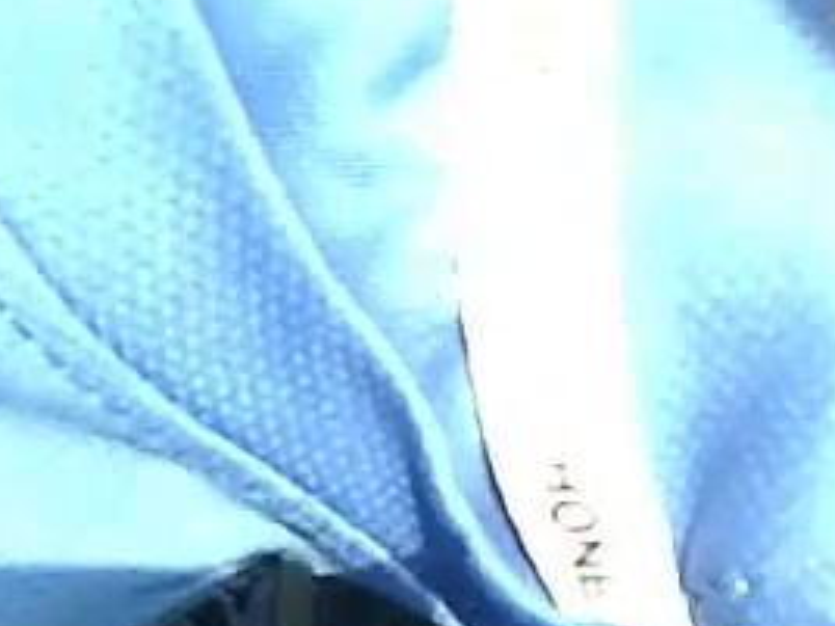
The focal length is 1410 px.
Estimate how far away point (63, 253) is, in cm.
11.8
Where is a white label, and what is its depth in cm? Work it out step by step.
Position in the image: (534, 48)
Edge pixels: (458, 299), (622, 281)
Size in the image = sqrt((622 - 458)^2 + (299 - 281)^2) = 165 px
True size: about 1.4 cm
Distance from the camera = focal length * true size / size in the image = 1410 * 1.4 / 165 = 12.0 cm
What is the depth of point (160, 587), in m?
0.12
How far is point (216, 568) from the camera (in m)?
0.12
